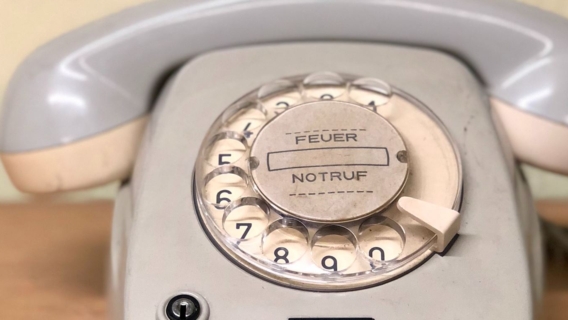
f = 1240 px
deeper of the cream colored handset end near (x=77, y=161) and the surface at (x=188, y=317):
cream colored handset end near (x=77, y=161)
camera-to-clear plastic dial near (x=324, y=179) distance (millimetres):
436
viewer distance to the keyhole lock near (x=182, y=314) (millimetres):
411
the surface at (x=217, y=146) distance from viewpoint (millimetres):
466
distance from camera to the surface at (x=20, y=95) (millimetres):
495
